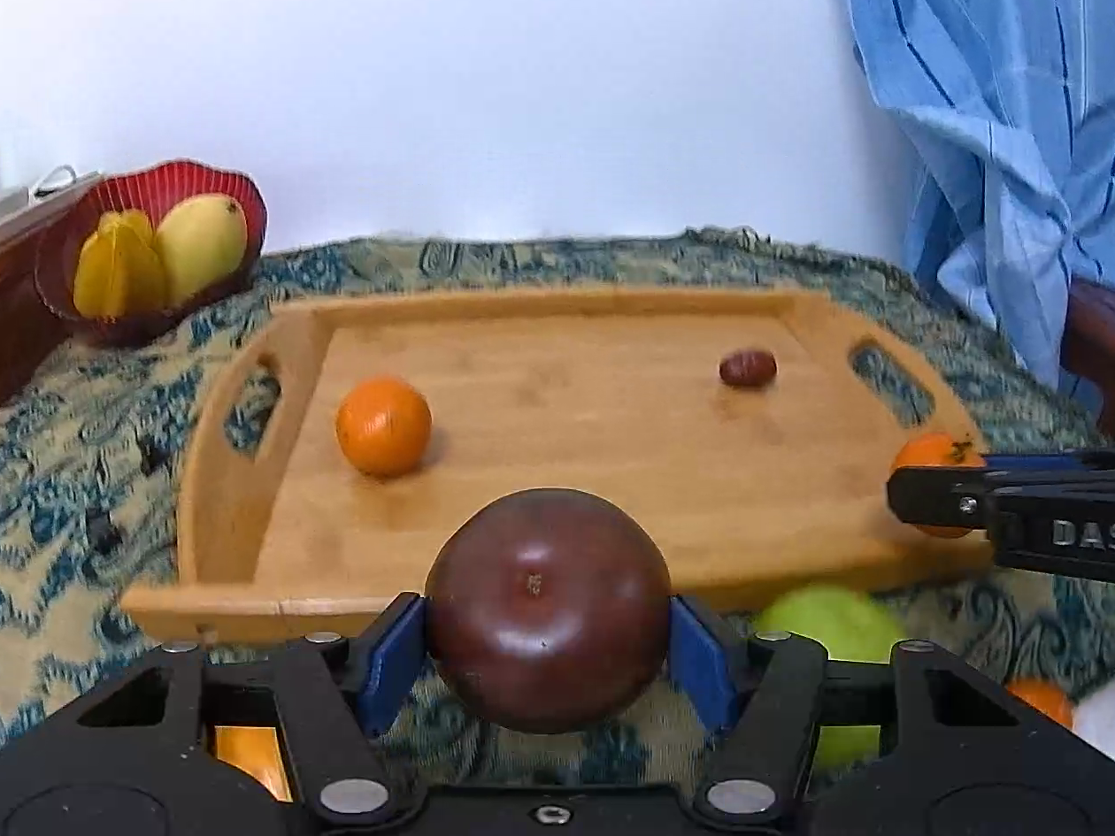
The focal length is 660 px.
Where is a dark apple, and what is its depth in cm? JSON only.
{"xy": [547, 609], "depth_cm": 13.4}
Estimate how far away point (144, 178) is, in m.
0.520
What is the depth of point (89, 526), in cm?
24.4
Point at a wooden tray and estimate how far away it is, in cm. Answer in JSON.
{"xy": [570, 418], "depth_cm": 32.3}
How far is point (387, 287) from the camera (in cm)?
50.0
